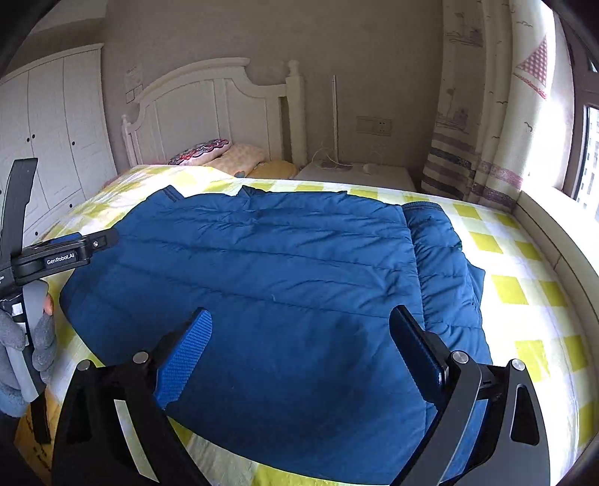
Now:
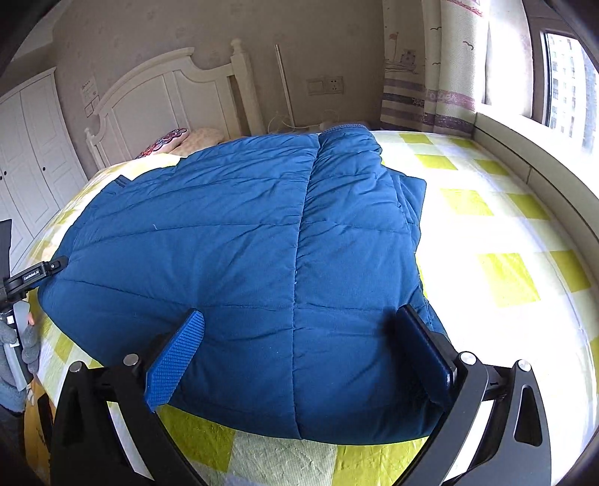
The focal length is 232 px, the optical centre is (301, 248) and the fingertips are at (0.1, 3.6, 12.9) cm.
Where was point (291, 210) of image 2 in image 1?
[415, 308]
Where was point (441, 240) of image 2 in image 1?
[492, 329]
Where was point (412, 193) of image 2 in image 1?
[477, 284]
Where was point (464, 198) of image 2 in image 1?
[507, 285]
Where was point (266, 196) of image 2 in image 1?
[393, 294]
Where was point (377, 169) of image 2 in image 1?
[466, 270]
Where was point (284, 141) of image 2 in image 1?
[374, 210]
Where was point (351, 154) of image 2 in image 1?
[447, 252]
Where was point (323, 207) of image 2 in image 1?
[438, 310]
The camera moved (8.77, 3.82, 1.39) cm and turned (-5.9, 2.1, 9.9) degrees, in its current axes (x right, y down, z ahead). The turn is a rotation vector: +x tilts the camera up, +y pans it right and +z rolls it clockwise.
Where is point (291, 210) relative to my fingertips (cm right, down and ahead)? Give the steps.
Match in image 1: (415, 308)
Lens distortion: too large to triangulate
Depth ~ 14.0 cm
Right of the camera = (x - centre x) * depth / focal length = (291 - 301) * 14.0 / 232 = -0.6 cm
Down from the camera = (y - centre y) * depth / focal length = (210 - 248) * 14.0 / 232 = -2.3 cm
From the fingertips = (right, down, depth) - fingertips = (-0.6, -2.3, 14.0) - (0.1, 3.6, 12.9) = (-0.7, -5.9, 1.1) cm
Would closing now pinch that exact spot? no
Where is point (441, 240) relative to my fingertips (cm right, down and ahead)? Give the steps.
Match in image 1: (492, 329)
Lens distortion: too large to triangulate
Depth ~ 17.4 cm
Right of the camera ~ 12.1 cm
Down from the camera ~ -0.6 cm
From the fingertips = (right, down, depth) - fingertips = (12.1, -0.6, 17.4) - (0.1, 3.6, 12.9) = (12.0, -4.2, 4.5) cm
Would closing now pinch that exact spot? no
